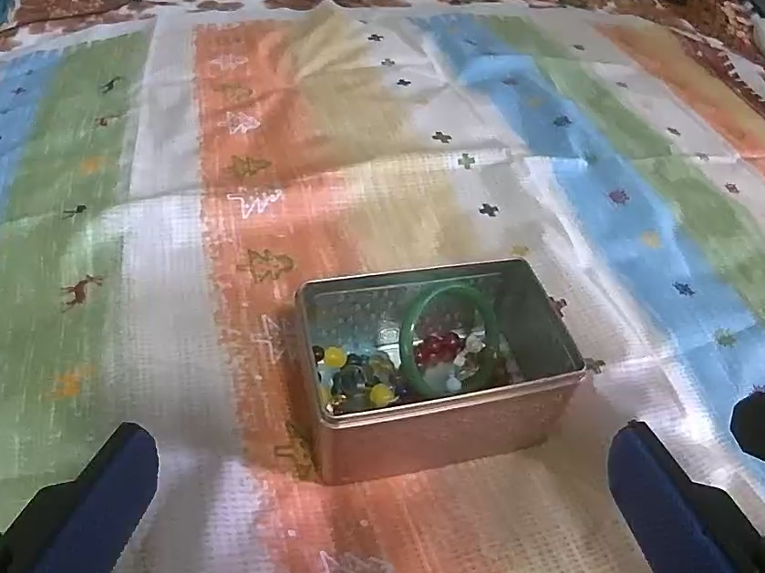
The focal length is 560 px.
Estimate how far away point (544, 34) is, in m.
0.784
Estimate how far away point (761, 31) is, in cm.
91.9
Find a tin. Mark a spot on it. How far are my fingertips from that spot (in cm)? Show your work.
Where the fingertips would meet: pixel (380, 420), depth ~ 13.1 cm
Tin: pixel (446, 435), depth ~ 27.5 cm
Forward = object depth - fingertip depth = 27.5 - 13.1 = 14.4 cm
Right of the fingertips ~ 3.3 cm
Down from the fingertips ~ 4.7 cm
Straight-line distance = sqrt(forward**2 + right**2 + down**2) = sqrt(14.4**2 + 3.3**2 + 4.7**2) = 15.5 cm
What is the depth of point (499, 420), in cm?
28.0
